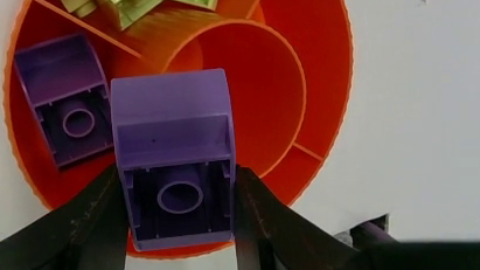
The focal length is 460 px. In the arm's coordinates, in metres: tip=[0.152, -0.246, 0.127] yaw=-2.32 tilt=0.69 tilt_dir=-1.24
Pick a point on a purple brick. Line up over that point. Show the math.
Purple brick: pixel (173, 132)
Spot straight below the gripper: (182, 177)
Offset right in the image ~ -0.008 m
Offset up in the image ~ 0.022 m
Image right, in the arm's axes = (cos(yaw), sin(yaw)) = (cos(-2.32), sin(-2.32)) = (-0.681, -0.732)
Image up, in the arm's axes = (-sin(yaw), cos(yaw)) = (0.732, -0.681)
Move = offset right * image right + offset up * image up = -0.008 * (-0.681, -0.732) + 0.022 * (0.732, -0.681) = (0.022, -0.009) m
Goal = tip + move = (0.152, -0.246) + (0.022, -0.009) = (0.174, -0.255) m
Distance to move = sqrt(0.022**2 + (-0.009)**2) = 0.024 m
Lined up to begin with (within 0.02 m)? 0.024 >= 0.02, so no
